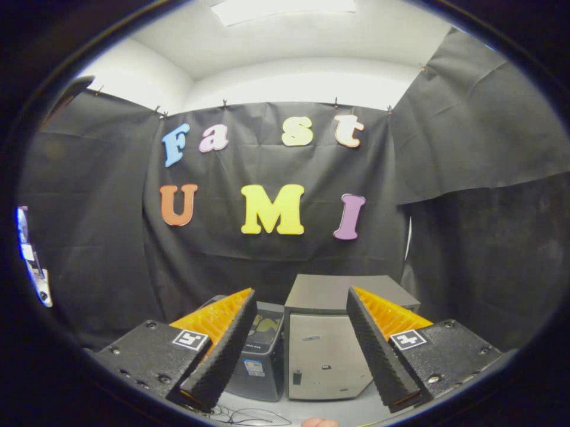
**Question:** How far away from the viewer does the surface at (185, 220) sit?
**Answer:** Around 92.5 centimeters.

**Question:** Would you say the surface at (208, 194) lies more than 200 centimeters from where the camera is? Answer yes or no.
**Answer:** no

**Question:** How far away does the surface at (395, 148) sit from the point where this was shot?
**Answer:** About 94.9 centimeters from the camera.

**Question:** The surface at (300, 147): more than 220 centimeters from the lens or not? Answer yes or no.
**Answer:** no

**Question:** Tell me how far into the scene the surface at (370, 252) sits, measured from the camera.
**Answer:** Somewhere near 85.1 centimeters.

